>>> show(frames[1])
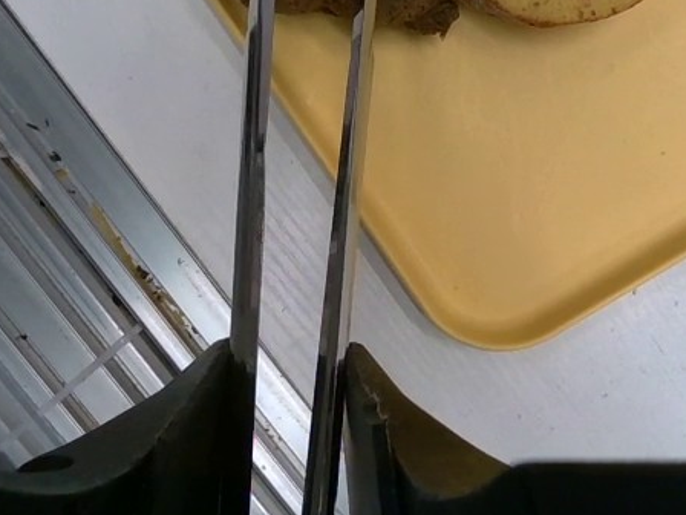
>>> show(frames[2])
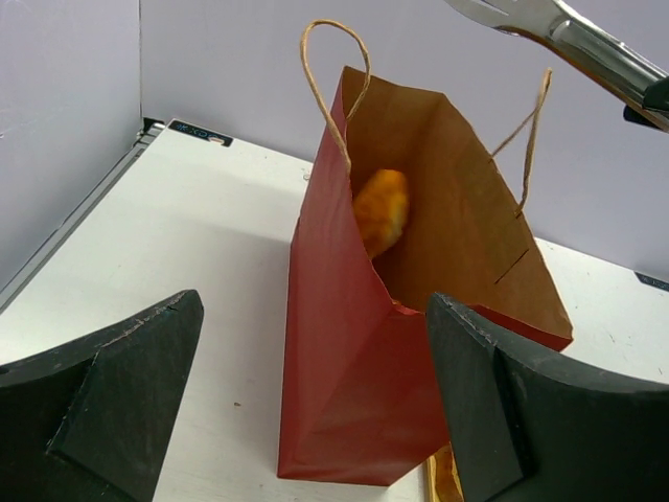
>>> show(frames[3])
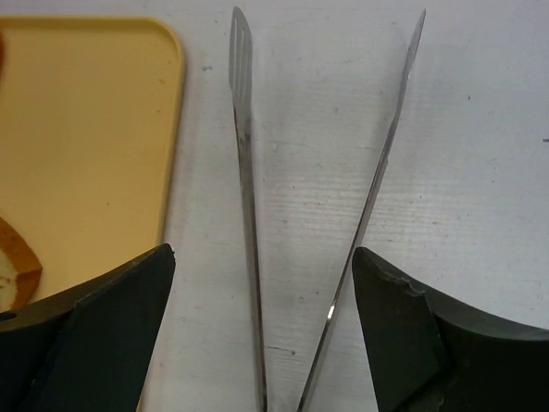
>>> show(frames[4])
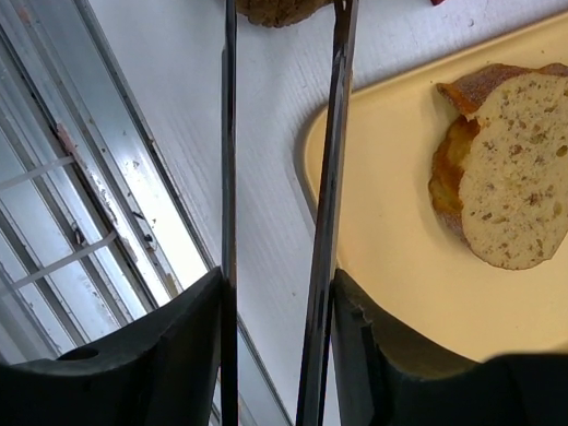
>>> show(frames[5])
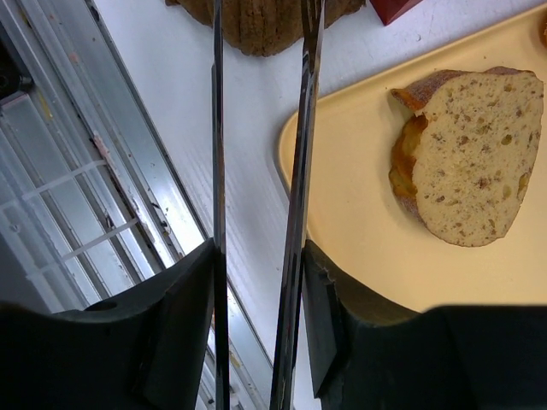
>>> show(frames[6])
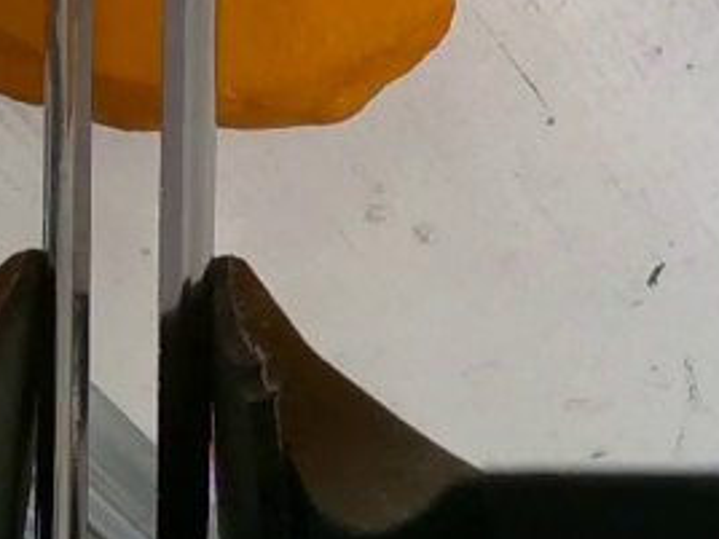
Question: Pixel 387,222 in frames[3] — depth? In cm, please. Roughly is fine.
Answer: 23 cm

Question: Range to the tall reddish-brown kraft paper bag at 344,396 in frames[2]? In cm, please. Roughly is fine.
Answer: 27 cm

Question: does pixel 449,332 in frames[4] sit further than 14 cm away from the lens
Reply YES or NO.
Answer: YES

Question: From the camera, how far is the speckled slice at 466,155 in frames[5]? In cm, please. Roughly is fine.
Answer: 21 cm

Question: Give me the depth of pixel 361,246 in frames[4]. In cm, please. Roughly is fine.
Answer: 26 cm

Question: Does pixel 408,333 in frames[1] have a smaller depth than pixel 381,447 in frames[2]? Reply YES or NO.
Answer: YES

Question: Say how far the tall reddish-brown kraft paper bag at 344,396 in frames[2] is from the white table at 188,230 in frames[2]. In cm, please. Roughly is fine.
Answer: 37 cm

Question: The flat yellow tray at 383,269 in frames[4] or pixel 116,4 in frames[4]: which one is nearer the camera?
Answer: Pixel 116,4 in frames[4]

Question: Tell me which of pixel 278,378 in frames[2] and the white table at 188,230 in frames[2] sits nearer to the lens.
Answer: Pixel 278,378 in frames[2]

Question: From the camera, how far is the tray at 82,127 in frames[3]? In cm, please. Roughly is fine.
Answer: 27 cm

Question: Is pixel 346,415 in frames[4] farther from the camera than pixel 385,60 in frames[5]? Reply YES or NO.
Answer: NO

